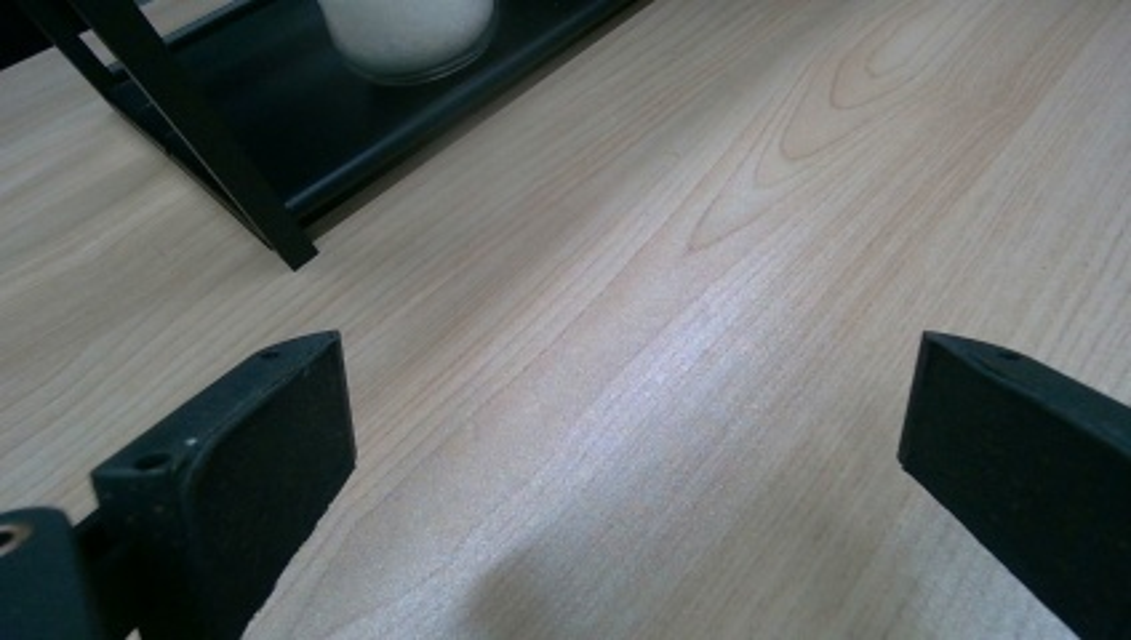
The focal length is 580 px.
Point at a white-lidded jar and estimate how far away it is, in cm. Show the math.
Pixel: (406, 41)
Endpoints: (334, 42), (486, 42)
Span in pixels = 486 - 334 = 152 px
Actual span ~ 5.6 cm
Depth = focal length * actual span / span in pixels = 580 * 5.6 / 152 = 21.4 cm
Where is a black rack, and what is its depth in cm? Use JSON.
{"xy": [241, 92], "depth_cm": 24.6}
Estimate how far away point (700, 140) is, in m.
0.187
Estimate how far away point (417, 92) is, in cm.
21.7
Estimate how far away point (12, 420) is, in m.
0.166
